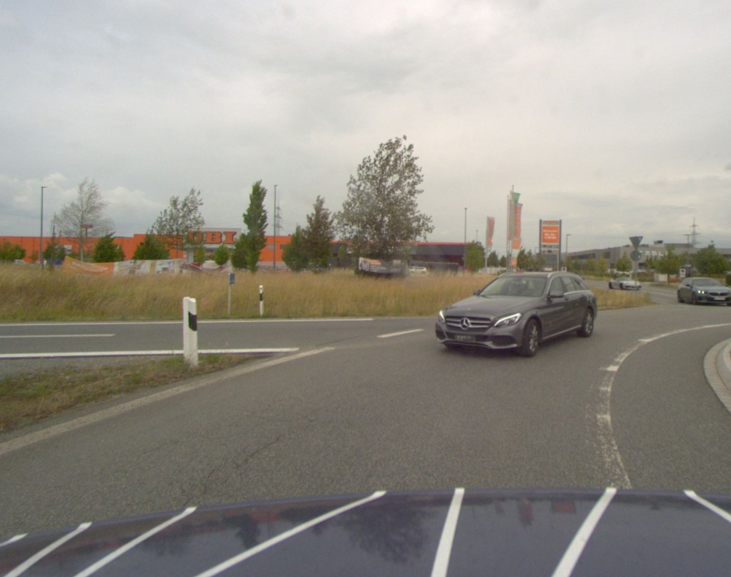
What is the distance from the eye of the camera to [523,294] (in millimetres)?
9851

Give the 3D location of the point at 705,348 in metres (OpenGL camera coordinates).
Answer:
(6.79, -1.24, -7.78)

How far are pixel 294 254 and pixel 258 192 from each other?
559 inches

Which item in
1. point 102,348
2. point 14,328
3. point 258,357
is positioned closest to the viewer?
point 258,357

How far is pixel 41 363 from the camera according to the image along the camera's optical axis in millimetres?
8961

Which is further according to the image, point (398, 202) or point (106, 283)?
point (398, 202)

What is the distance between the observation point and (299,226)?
150 feet

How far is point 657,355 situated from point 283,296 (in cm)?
1469

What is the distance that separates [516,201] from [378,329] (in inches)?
1255

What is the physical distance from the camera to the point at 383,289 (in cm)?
2244

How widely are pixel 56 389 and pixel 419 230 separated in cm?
2609

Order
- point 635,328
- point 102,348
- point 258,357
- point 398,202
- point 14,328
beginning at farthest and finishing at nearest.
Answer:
point 398,202 > point 14,328 > point 635,328 > point 102,348 > point 258,357

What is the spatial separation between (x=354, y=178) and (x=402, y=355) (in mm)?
25037

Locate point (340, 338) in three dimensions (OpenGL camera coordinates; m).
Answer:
(-0.43, -1.16, -10.93)

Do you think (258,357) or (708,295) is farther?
(708,295)

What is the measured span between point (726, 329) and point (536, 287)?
6345mm

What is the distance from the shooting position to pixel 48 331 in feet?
44.1

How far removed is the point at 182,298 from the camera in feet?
66.3

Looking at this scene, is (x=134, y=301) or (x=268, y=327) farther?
(x=134, y=301)

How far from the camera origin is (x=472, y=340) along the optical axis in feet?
23.7

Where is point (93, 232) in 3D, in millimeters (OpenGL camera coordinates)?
(-21499, 4821, -42603)

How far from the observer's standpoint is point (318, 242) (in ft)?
119

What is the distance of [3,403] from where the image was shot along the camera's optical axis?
22.0 feet
